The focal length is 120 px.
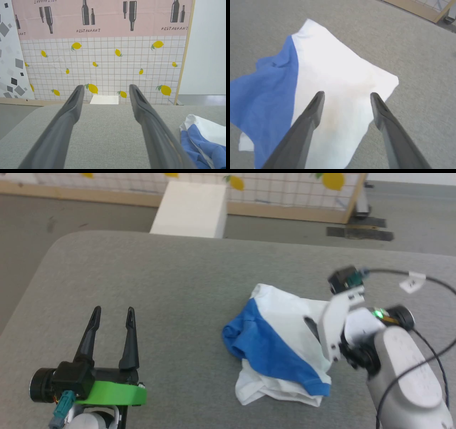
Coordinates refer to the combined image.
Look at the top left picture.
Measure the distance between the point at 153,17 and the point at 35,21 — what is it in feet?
2.776

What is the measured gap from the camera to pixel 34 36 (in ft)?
2.739

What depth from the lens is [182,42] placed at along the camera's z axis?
834 millimetres

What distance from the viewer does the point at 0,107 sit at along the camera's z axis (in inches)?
42.03

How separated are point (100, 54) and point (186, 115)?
0.671m

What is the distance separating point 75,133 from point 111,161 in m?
0.126

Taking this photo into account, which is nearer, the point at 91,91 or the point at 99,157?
the point at 99,157

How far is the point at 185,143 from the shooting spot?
0.935 ft

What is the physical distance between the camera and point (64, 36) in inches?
32.75

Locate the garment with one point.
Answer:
[211, 140]

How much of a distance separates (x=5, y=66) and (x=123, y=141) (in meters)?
1.223

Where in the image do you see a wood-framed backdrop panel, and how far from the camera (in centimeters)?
[105,61], 89.9 centimeters

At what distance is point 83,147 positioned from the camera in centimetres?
27.6

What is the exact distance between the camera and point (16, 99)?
3.534 feet

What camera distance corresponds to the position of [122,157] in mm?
253

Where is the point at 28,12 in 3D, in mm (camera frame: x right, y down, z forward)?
(-621, -532, 766)

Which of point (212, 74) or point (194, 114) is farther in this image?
point (212, 74)

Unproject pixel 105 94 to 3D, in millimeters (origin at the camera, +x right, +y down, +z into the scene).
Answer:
(-65, 81, 1008)

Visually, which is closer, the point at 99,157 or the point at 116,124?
the point at 99,157
